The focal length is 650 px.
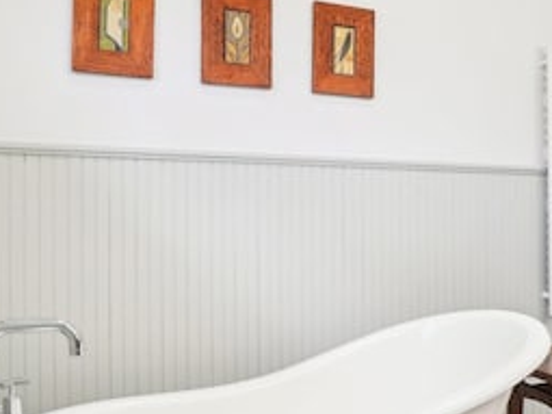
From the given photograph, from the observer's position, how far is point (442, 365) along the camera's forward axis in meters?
2.18

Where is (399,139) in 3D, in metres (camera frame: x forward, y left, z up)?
(2.61, -0.51, 0.27)

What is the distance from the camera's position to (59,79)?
2.31 meters

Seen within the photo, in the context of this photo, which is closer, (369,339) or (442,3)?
(369,339)

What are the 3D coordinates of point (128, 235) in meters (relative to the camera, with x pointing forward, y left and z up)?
(2.32, 0.46, -0.09)

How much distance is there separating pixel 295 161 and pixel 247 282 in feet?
1.56

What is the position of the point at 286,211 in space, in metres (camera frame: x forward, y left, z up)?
(2.45, -0.05, -0.02)

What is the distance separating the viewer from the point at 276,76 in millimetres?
2476

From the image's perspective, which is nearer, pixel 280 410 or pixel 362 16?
pixel 280 410

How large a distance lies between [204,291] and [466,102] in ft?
4.34

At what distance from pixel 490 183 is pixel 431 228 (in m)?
0.35

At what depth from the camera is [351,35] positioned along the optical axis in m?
2.54

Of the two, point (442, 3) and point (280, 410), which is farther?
point (442, 3)

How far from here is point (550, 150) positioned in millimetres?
2687

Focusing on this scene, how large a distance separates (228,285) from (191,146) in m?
0.50

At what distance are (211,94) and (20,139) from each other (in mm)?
606

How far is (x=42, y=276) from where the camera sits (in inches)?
89.1

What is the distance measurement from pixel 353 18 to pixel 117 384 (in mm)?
1567

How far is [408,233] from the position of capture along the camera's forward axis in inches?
102

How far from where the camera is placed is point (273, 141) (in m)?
2.47

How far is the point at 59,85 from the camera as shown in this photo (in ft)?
7.58
